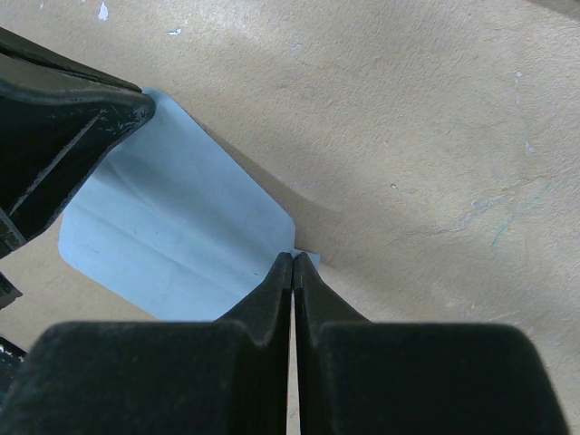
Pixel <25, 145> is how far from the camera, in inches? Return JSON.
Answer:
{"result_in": 4.5}
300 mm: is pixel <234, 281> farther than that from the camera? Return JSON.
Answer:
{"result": false}
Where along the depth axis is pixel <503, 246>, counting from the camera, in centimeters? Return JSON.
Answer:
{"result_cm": 15.1}
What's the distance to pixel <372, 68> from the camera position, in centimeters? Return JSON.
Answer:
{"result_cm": 14.2}
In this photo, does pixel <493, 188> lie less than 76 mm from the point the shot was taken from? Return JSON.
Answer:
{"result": false}
